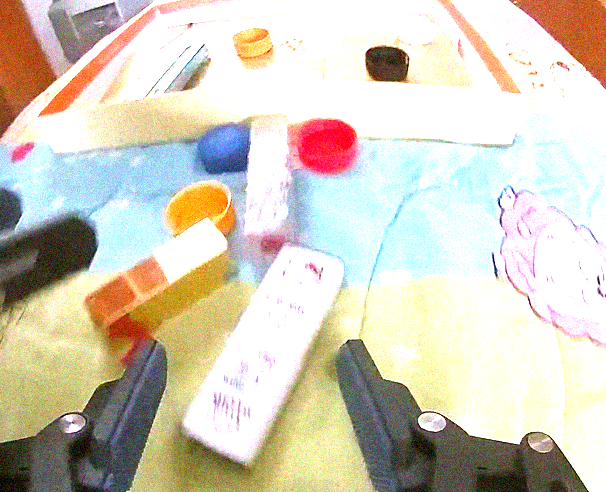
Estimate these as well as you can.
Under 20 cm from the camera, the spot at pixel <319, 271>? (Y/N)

Y

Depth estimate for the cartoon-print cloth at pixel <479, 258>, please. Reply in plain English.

Looks like 14.7 cm.

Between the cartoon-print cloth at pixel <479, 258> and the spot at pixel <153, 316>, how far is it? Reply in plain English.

Approximately 13.2 cm.

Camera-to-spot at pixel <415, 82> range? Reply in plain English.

Close to 22.9 cm.

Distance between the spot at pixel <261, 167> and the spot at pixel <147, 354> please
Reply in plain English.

Roughly 9.8 cm in a straight line.

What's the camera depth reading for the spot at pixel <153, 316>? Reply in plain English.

Close to 13.7 cm.

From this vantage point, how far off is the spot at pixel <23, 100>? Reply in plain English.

About 28.7 cm from the camera.

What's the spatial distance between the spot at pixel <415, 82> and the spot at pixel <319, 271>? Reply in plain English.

They're about 16.4 cm apart.

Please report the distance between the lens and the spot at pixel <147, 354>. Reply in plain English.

I'd estimate 9.6 cm.

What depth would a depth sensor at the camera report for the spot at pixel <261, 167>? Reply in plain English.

I'd say 16.5 cm.

